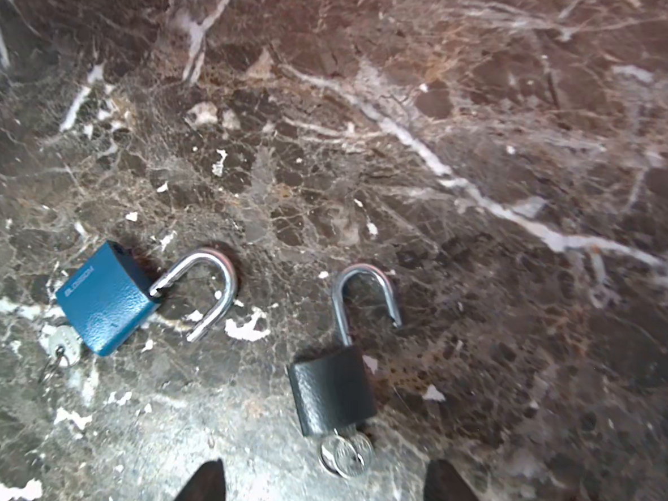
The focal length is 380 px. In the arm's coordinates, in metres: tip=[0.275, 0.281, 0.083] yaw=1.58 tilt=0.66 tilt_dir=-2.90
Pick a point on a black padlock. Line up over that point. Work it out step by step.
Black padlock: at (332, 390)
Where the gripper would land: (342, 427)
Gap right in the picture ≈ -0.004 m
Gap up in the picture ≈ 0.013 m
Picture right, in the arm's axes = (cos(yaw), sin(yaw)) = (cos(1.58), sin(1.58)) = (-0.009, 1.000)
Picture up, in the arm's axes = (-sin(yaw), cos(yaw)) = (-1.000, -0.009)
Move = gap right × picture right + gap up × picture up = -0.004 × (-0.009, 1.000) + 0.013 × (-1.000, -0.009) = (-0.013, -0.004) m
Target = tip + move = (0.275, 0.281) + (-0.013, -0.004) = (0.262, 0.277) m
Length of the move = √((-0.013)² + (-0.004)²) = 0.014 m
Already lined up (within 0.02 m)? 0.014 < 0.02, so yes
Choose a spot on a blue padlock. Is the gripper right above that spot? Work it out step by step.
Blue padlock: at (108, 297)
Where the gripper would land: (342, 427)
Gap right in the picture ≈ -0.105 m
Gap up in the picture ≈ 0.049 m
Picture right, in the arm's axes = (cos(yaw), sin(yaw)) = (cos(1.58), sin(1.58)) = (-0.009, 1.000)
Picture up, in the arm's axes = (-sin(yaw), cos(yaw)) = (-1.000, -0.009)
Move = gap right × picture right + gap up × picture up = -0.105 × (-0.009, 1.000) + 0.049 × (-1.000, -0.009) = (-0.048, -0.105) m
Target = tip + move = (0.275, 0.281) + (-0.048, -0.105) = (0.227, 0.176) m
Length of the move = √((-0.048)² + (-0.105)²) = 0.115 m
Lined up (within 0.02 m)? 0.115 ≥ 0.02, so no
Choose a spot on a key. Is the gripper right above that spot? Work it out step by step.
Key: at (346, 455)
Where the gripper would land: (342, 427)
Gap right in the picture ≈ 0.000 m
Gap up in the picture ≈ -0.014 m
Picture right, in the arm's axes = (cos(yaw), sin(yaw)) = (cos(1.58), sin(1.58)) = (-0.009, 1.000)
Picture up, in the arm's axes = (-sin(yaw), cos(yaw)) = (-1.000, -0.009)
Move = gap right × picture right + gap up × picture up = 0.000 × (-0.009, 1.000) + (-0.014) × (-1.000, -0.009) = (0.014, 0.000) m
Target = tip + move = (0.275, 0.281) + (0.014, 0.000) = (0.289, 0.281) m
Length of the move = √(0.014² + 0.000²) = 0.014 m
Lined up (within 0.02 m)? 0.014 < 0.02, so yes
